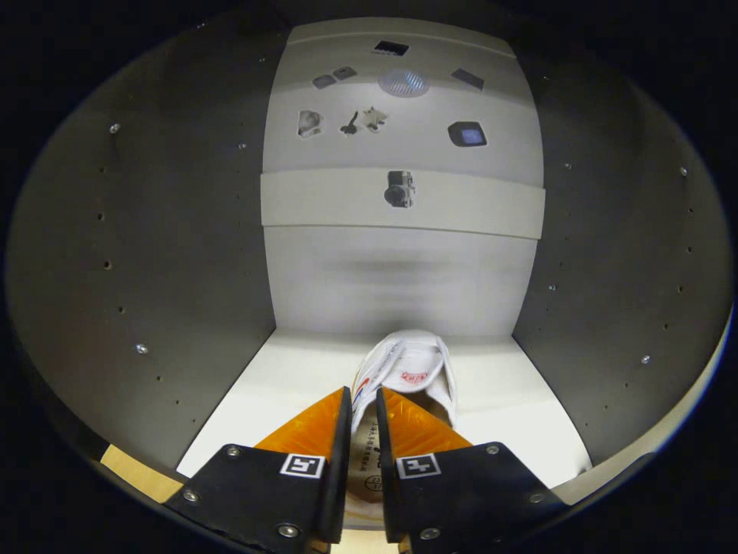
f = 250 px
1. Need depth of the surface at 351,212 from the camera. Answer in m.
0.273 meters
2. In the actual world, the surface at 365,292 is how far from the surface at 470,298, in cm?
13.2 centimeters
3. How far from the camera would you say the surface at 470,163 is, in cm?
24.4 centimeters
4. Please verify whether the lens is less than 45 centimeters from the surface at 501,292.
yes
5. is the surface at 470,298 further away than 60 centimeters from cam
no
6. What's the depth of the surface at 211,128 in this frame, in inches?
5.9 inches
